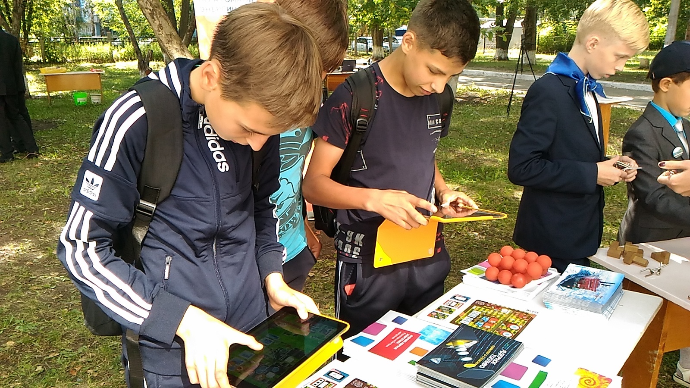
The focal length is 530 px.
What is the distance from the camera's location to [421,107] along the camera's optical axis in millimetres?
1873

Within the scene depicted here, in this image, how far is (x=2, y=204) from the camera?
17.0ft

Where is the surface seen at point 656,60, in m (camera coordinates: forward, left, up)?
(2.46, -1.45, 0.62)

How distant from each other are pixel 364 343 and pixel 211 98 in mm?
786

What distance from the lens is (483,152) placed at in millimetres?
7004

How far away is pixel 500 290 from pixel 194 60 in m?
1.23

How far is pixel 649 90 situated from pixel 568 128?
38.7 ft

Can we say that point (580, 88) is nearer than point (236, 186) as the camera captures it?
No

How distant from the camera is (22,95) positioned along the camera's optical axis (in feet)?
22.2

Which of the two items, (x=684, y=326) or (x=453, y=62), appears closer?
(x=453, y=62)

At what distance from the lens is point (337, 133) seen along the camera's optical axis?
178 cm

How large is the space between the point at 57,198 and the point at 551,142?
4997mm

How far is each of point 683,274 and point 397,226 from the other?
111 cm

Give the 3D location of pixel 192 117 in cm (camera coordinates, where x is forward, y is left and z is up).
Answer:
(119, 34, 17)

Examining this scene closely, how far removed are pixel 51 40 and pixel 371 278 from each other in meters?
27.7

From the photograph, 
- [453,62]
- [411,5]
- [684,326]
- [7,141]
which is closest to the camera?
[453,62]

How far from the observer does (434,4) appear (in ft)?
5.78

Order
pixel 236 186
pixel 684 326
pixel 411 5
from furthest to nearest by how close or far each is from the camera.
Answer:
pixel 411 5, pixel 684 326, pixel 236 186

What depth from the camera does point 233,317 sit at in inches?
52.1

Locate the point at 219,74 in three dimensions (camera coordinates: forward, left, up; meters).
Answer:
(1.09, 0.26, 0.25)

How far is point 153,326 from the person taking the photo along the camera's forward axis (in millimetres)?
1065

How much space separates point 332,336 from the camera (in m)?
1.20

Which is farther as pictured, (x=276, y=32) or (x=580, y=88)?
(x=580, y=88)
